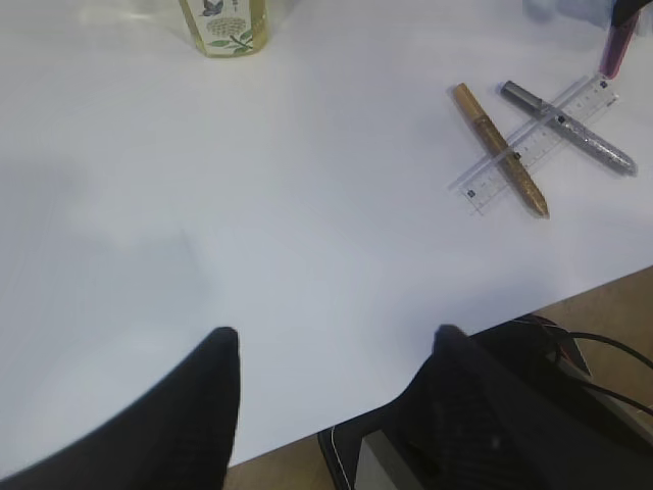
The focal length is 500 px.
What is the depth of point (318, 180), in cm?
40.3
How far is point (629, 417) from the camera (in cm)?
68.8
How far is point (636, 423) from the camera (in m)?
0.678
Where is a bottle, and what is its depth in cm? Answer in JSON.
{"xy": [228, 28], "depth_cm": 36.9}
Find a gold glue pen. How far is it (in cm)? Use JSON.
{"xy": [517, 176], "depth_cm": 40.5}
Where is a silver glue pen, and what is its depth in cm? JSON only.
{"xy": [572, 130], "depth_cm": 41.4}
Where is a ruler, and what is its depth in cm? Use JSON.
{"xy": [588, 97], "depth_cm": 42.5}
